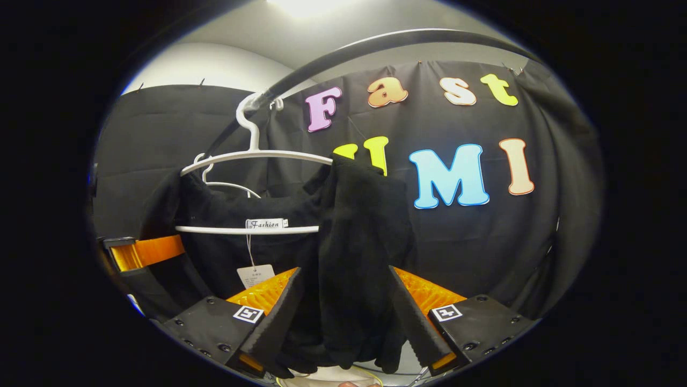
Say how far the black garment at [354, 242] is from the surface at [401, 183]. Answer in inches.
approx 3.5 in

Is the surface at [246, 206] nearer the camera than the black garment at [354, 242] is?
No.

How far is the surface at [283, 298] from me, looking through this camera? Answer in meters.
Looks like 0.089 m.

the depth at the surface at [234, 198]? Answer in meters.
Approximately 0.207 m.

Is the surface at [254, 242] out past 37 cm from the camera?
No.

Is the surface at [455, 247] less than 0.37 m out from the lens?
No.

